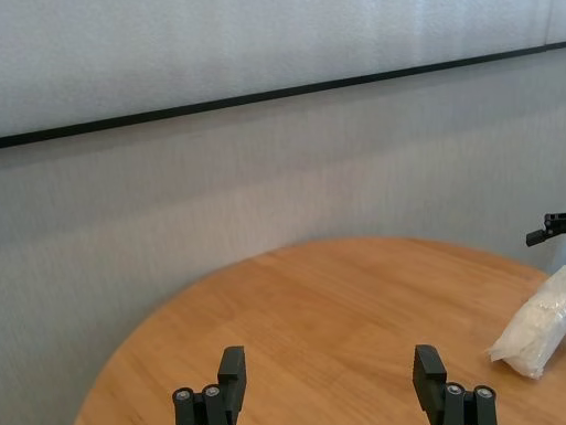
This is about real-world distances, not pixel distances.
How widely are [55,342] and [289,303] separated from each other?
1.072ft

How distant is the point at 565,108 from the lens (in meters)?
0.927

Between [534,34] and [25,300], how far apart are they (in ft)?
3.051

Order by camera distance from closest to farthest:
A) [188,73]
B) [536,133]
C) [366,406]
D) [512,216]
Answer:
1. [366,406]
2. [188,73]
3. [536,133]
4. [512,216]

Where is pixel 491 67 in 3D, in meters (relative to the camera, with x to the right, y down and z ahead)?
(0.382, -0.265, 0.786)

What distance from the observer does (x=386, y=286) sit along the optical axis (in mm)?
577

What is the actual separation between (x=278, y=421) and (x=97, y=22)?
0.455 meters

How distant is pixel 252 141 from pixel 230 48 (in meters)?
0.130

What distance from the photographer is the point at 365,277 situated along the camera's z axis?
60.4cm

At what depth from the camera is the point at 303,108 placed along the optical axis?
64.7 centimetres

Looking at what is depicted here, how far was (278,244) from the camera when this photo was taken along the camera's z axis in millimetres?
710

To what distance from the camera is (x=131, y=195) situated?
0.578 m

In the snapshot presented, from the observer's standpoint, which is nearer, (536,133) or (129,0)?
(129,0)

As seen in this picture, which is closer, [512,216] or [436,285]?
[436,285]

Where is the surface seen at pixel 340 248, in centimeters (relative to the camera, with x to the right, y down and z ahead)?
(9.2, 5.8, 68.5)

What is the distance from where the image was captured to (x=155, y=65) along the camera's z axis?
52.4 cm

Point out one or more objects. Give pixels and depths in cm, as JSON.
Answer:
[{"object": "sandbag", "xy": [542, 320], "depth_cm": 40.2}]

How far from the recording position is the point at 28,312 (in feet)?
1.861
